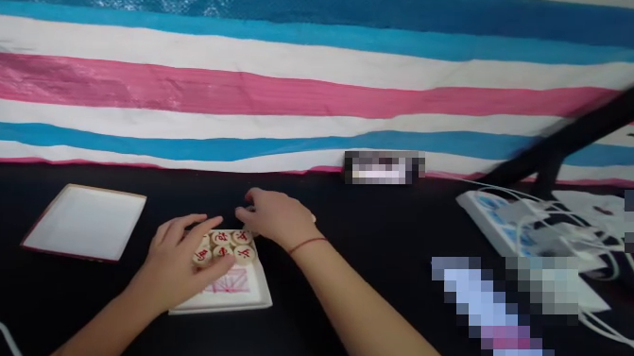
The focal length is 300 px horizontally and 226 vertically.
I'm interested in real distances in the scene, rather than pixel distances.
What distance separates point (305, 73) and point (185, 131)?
178 millimetres

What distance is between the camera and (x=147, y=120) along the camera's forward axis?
0.320m

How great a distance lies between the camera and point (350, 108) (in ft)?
1.474

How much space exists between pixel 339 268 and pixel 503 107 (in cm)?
44.4

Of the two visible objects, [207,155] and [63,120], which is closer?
[63,120]

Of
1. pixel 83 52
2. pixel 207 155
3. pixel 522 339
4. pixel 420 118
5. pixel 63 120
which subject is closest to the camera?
pixel 83 52

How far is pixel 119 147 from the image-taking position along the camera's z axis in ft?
1.173

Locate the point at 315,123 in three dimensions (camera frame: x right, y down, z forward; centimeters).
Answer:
(0.1, -10.4, 45.0)

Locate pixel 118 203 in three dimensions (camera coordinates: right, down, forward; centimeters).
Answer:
(-27.0, 5.6, 37.2)

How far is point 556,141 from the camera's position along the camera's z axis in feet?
2.373

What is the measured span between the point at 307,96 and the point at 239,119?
0.314 ft

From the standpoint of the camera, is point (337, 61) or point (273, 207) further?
point (273, 207)

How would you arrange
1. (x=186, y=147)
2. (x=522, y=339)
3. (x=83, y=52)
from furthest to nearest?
(x=522, y=339), (x=186, y=147), (x=83, y=52)

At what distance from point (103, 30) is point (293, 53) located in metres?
0.204

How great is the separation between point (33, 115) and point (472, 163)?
2.605 feet

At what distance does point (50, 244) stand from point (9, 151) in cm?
21.2

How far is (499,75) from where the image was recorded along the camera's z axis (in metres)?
0.462

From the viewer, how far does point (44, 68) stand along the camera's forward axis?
229 millimetres

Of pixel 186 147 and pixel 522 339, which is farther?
pixel 522 339

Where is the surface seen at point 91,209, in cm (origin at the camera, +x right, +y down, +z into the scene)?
(-29.9, 6.8, 35.1)

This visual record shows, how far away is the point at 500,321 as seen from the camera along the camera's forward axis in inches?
23.47

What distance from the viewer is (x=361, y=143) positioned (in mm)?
595

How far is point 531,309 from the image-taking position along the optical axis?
585mm
